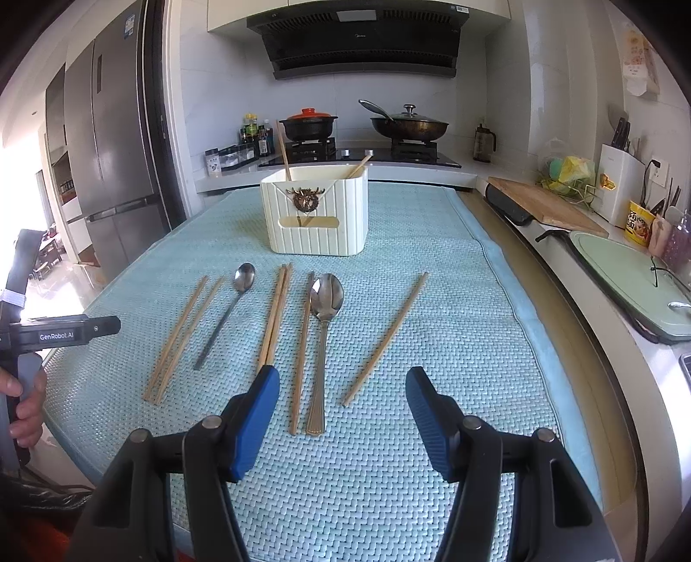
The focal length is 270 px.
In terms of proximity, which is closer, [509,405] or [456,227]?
[509,405]

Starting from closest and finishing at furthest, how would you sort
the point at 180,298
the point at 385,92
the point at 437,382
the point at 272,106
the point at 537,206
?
the point at 437,382 < the point at 180,298 < the point at 537,206 < the point at 385,92 < the point at 272,106

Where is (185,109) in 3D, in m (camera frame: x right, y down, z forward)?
(-0.589, -0.717, 0.678)

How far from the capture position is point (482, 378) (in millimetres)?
225

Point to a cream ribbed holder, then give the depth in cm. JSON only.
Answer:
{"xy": [318, 214], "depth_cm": 37.9}

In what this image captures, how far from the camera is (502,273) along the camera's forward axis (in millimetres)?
366

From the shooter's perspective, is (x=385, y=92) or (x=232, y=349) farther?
(x=385, y=92)

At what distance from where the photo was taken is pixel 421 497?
0.145 m

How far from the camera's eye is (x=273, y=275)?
14.98 inches

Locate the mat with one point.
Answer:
(432, 476)

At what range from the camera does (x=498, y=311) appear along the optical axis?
0.298m

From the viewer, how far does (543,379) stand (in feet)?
0.691

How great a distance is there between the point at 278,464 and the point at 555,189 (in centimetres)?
99.3

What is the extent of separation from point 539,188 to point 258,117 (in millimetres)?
1351

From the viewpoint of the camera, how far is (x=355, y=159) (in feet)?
2.768

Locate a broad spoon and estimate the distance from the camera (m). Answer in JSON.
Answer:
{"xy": [325, 329], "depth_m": 0.289}

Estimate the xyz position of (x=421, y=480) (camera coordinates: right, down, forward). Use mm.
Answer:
(59, 134, 156)

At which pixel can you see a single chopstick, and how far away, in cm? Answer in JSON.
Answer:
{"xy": [302, 350], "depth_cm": 26.5}

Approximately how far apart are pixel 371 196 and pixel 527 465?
2.281ft

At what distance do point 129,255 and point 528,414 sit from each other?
1615 millimetres

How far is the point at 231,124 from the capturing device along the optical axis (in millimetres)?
1006

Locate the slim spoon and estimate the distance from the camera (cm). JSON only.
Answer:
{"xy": [227, 314], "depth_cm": 31.7}
